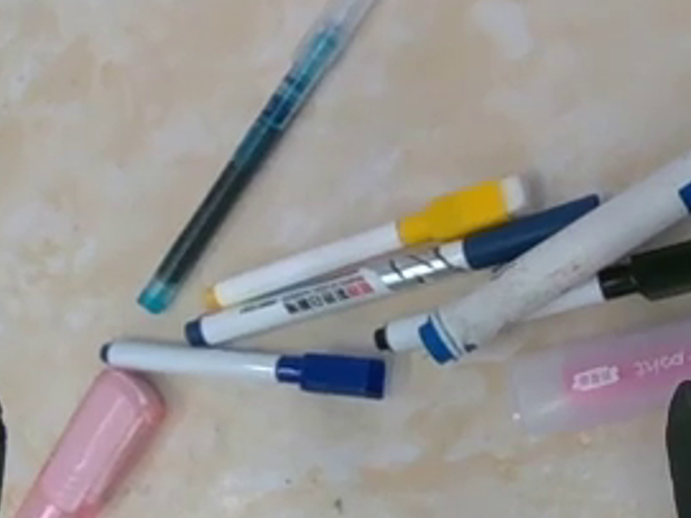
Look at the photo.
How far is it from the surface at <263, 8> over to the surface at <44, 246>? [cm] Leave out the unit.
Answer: 12.0
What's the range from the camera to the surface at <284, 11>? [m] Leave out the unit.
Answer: 0.387
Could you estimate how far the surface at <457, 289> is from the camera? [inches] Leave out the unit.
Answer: 13.2
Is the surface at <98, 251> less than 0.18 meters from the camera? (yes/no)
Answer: No.
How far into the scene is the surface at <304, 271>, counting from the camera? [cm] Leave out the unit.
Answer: 35.4
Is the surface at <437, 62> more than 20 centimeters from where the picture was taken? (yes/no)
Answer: Yes.
